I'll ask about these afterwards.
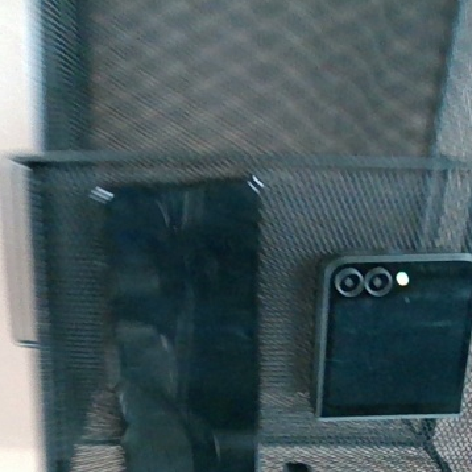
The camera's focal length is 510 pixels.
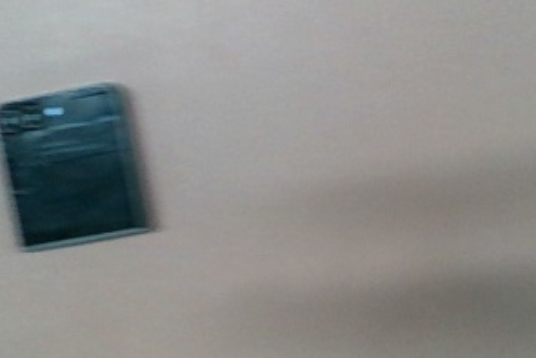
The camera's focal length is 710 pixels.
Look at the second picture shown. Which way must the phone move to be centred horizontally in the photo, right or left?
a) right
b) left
a) right
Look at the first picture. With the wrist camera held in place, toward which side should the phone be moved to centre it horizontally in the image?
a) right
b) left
b) left
